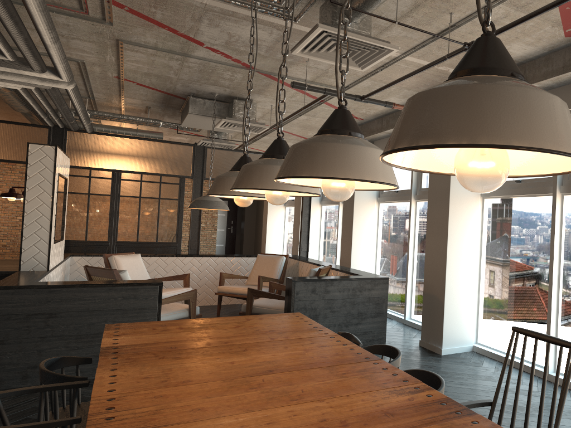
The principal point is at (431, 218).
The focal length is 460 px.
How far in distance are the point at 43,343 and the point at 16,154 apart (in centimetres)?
470

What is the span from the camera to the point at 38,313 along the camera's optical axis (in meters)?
3.80

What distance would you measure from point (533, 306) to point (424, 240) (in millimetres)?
2272

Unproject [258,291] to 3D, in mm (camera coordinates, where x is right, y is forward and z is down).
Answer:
(-2050, 5468, 855)

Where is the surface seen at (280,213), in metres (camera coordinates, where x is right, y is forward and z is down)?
(-4.12, 12.53, -0.15)

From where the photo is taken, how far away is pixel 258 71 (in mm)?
5152

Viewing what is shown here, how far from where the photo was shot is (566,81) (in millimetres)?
4336

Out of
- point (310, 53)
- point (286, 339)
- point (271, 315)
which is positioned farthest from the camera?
point (310, 53)

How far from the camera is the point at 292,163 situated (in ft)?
4.09

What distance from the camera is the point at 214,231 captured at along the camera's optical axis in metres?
12.7

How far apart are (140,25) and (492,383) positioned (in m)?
4.54

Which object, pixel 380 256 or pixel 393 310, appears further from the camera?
pixel 380 256

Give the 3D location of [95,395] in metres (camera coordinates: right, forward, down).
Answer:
(-1.20, 1.65, 0.63)

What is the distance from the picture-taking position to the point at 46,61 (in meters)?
5.16

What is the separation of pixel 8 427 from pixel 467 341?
14.5 feet

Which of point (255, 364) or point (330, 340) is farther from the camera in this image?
point (330, 340)

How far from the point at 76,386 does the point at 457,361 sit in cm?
368

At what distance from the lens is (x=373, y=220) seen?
25.9ft

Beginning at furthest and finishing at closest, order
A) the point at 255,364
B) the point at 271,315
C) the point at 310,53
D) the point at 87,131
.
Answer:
the point at 87,131 → the point at 310,53 → the point at 271,315 → the point at 255,364

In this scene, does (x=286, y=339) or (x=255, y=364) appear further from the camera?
(x=286, y=339)

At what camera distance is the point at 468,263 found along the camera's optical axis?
18.0 ft

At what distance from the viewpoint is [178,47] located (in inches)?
179

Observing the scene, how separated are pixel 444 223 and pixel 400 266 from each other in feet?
6.92
